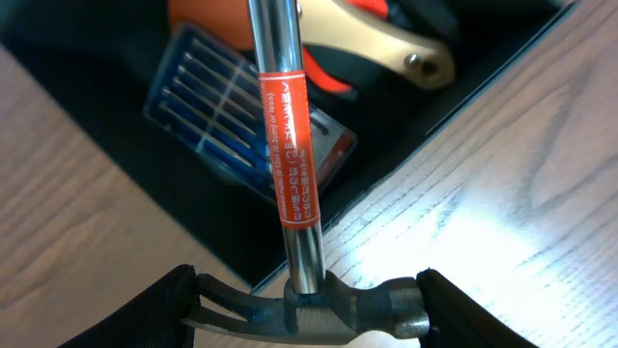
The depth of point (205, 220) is 0.17 m.
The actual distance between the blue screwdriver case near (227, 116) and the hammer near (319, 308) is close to 0.15 m.
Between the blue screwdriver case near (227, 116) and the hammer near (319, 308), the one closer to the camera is the hammer.
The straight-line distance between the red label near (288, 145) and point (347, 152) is 0.13 m.
